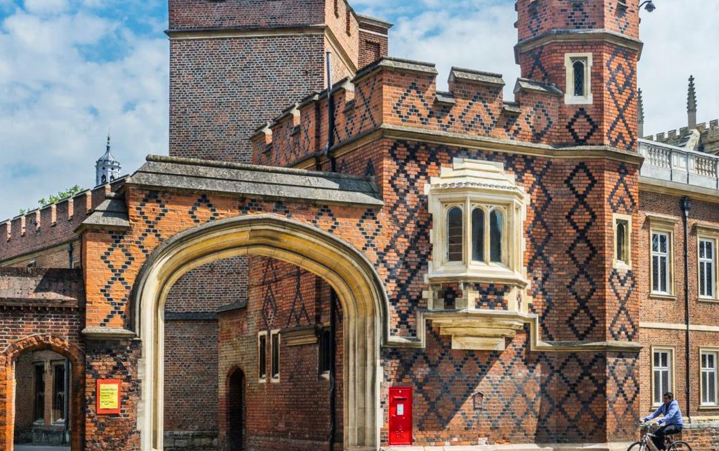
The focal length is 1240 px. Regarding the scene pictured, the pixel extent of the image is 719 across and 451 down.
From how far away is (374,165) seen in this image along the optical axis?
24.1 m

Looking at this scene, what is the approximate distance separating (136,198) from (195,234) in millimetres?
1187

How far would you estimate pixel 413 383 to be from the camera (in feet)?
77.0

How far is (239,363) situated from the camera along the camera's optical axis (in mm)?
30174

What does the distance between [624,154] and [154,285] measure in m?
10.0

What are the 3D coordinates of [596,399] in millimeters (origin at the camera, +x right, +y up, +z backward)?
(4724, -3485, -24668)

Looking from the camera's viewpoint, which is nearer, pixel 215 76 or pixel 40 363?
pixel 215 76

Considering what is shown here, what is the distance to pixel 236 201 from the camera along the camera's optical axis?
22585mm

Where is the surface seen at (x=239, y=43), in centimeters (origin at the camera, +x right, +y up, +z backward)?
(-322, 490, -3355)

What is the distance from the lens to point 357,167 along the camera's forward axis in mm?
24911

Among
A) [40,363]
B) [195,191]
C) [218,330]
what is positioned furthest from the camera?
[40,363]

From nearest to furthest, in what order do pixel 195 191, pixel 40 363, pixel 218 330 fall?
pixel 195 191
pixel 218 330
pixel 40 363

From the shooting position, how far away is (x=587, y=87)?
2544 centimetres

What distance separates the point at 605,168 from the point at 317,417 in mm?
7745

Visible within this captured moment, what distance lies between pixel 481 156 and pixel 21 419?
22.2 metres

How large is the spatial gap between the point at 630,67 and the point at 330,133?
6522mm

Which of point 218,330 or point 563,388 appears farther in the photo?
point 218,330

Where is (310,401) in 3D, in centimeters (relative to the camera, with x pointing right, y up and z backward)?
(-99, -358, -2570)

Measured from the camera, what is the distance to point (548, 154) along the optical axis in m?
25.2

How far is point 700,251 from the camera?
32.8m

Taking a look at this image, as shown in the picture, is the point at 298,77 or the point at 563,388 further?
the point at 298,77

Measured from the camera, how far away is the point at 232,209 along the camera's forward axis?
2257 cm

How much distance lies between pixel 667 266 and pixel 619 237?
261 inches
